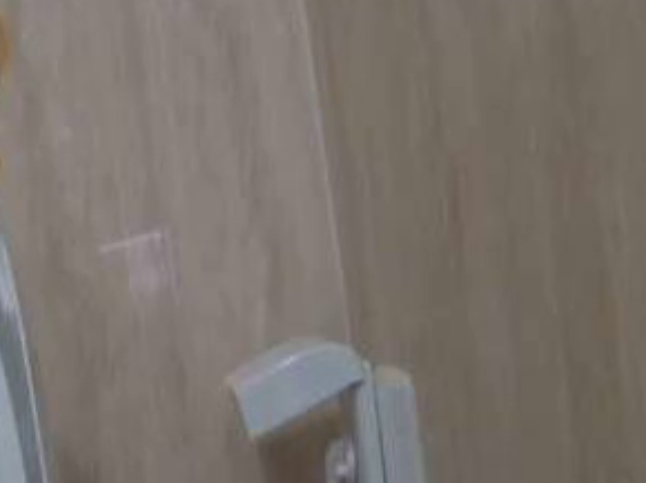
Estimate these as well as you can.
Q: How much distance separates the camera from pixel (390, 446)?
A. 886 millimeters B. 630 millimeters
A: B
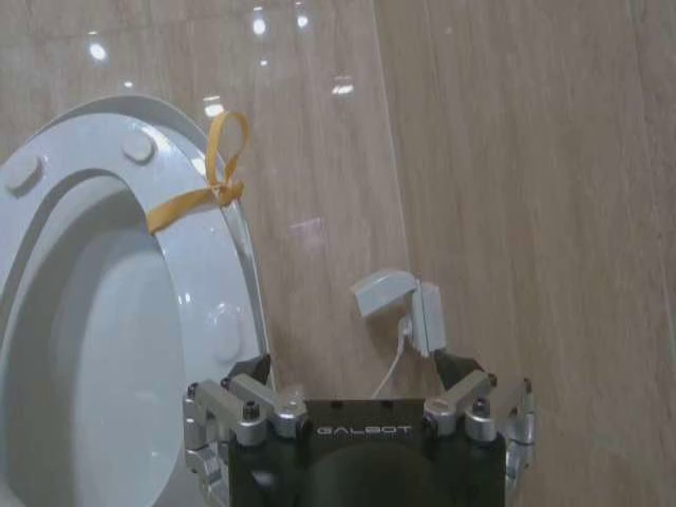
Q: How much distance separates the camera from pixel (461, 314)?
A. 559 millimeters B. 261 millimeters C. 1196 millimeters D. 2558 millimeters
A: A
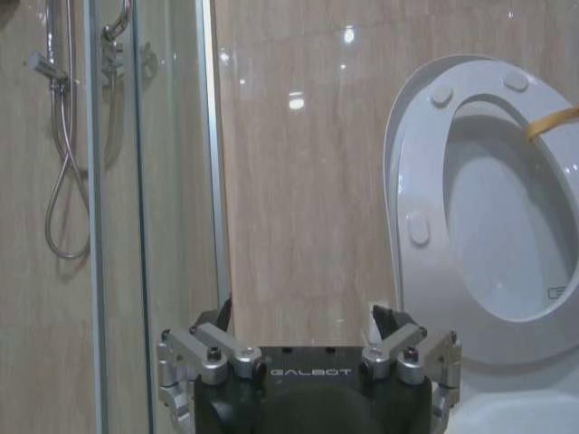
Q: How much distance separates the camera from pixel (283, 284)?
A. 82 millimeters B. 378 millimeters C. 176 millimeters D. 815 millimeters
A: D
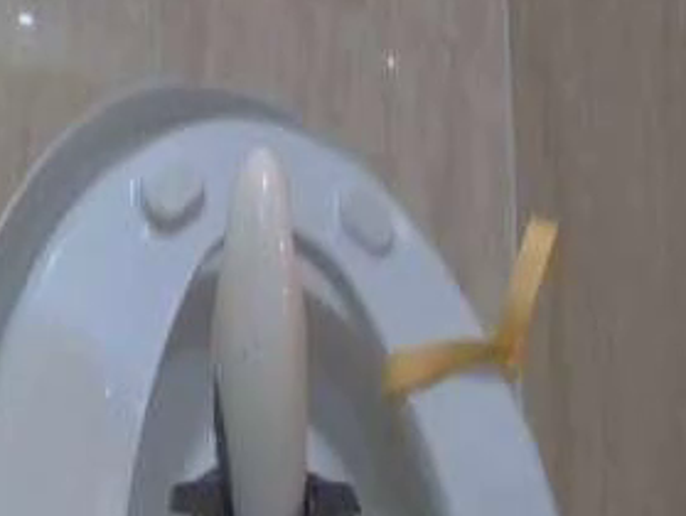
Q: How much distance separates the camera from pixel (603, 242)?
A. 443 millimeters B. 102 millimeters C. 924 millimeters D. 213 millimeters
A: C
